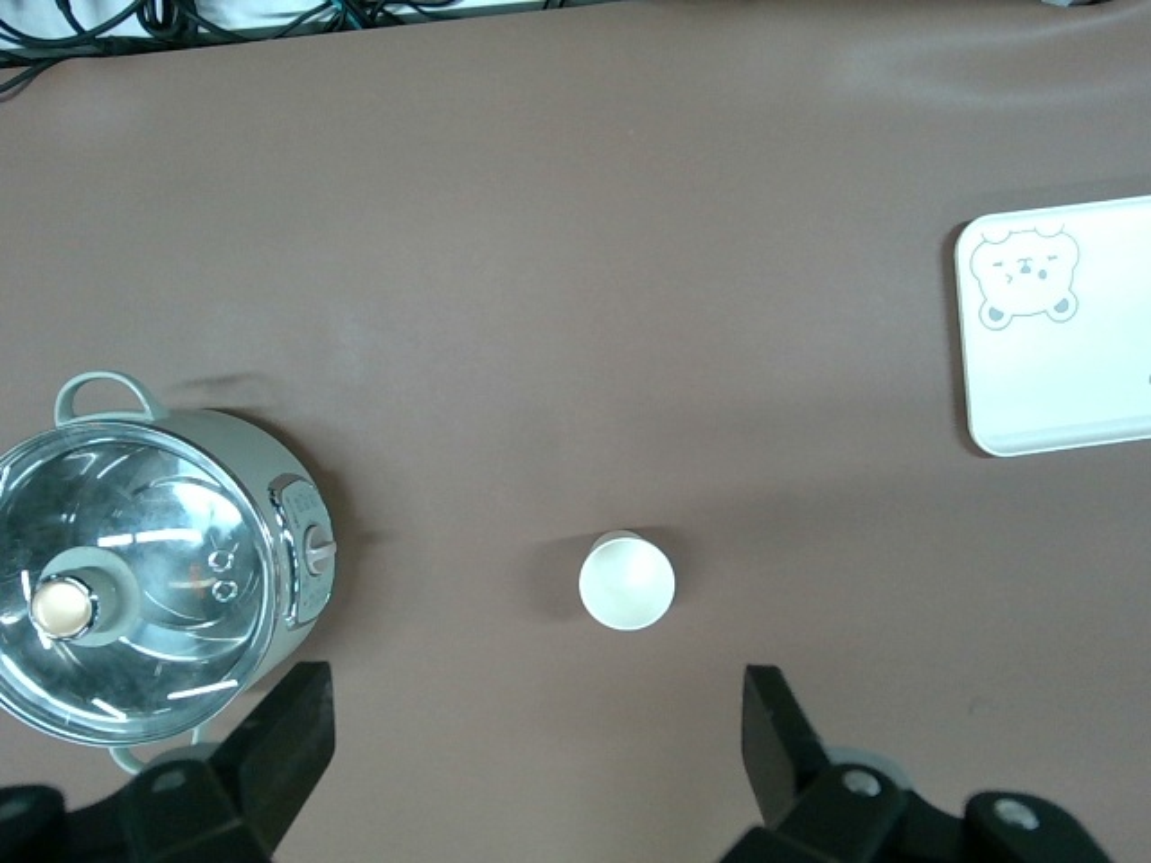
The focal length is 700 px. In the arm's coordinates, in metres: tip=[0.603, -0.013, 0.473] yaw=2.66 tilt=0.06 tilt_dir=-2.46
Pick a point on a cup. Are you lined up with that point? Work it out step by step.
Cup: at (624, 576)
Where the gripper would land: (559, 489)
Gap right in the picture: about 0.052 m
Gap up in the picture: about -0.063 m
Picture right, in the arm's axes = (cos(yaw), sin(yaw)) = (cos(2.66), sin(2.66)) = (-0.886, 0.463)
Picture up, in the arm's axes = (-sin(yaw), cos(yaw)) = (-0.463, -0.886)
Move = gap right * picture right + gap up * picture up = 0.052 * (-0.886, 0.463) + (-0.063) * (-0.463, -0.886) = (-0.017, 0.080) m
Goal = tip + move = (0.603, -0.013) + (-0.017, 0.080) = (0.586, 0.067) m
Length of the move = sqrt((-0.017)^2 + 0.080^2) = 0.082 m
Lined up (within 0.02 m)? 0.082 >= 0.02, so no
